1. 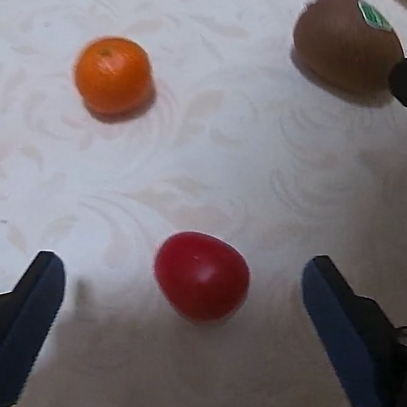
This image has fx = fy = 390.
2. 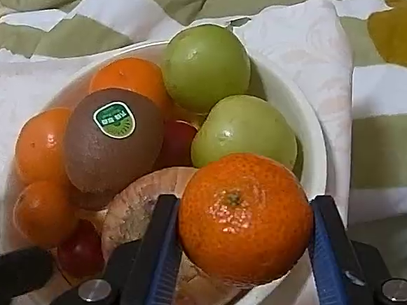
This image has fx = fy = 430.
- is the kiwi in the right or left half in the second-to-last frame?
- Right.
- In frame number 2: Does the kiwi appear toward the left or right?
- Left.
